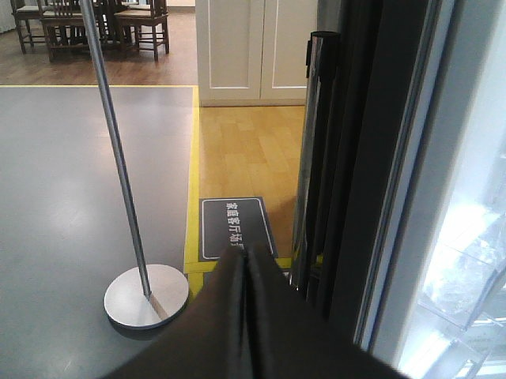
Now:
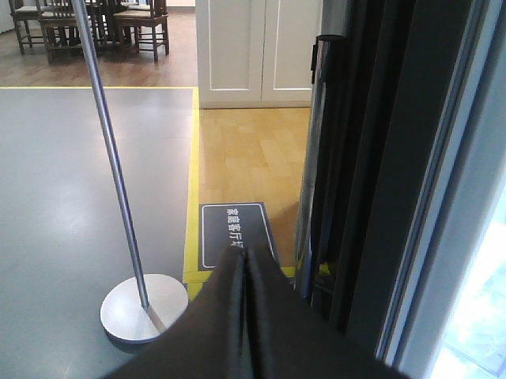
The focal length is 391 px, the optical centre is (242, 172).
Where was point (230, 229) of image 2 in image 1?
[229, 222]
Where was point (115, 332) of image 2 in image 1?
[118, 318]
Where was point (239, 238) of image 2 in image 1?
[239, 231]
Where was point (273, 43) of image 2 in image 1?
[271, 42]
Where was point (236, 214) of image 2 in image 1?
[236, 208]
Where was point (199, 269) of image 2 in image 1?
[199, 260]
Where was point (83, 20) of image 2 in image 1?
[89, 19]
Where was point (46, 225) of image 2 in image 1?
[49, 219]
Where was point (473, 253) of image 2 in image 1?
[440, 217]
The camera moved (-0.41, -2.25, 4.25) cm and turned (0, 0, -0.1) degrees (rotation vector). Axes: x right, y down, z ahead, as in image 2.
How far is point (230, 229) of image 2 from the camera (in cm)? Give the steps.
Same point in image 1: (229, 222)
Lens distortion: small
Corrected for the turn = (229, 222) rotated by (0, 0, 0.1) degrees = (229, 222)
Disparity in y = 222 - 229 = -7 px, too small to triangulate
Depth ~ 168.3 cm
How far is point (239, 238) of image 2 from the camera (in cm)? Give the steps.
Same point in image 1: (239, 231)
Lens distortion: small
Corrected for the turn = (239, 231) rotated by (0, 0, 0.1) degrees = (239, 231)
Disparity in y = 231 - 238 = -7 px, too small to triangulate
Depth ~ 162.6 cm
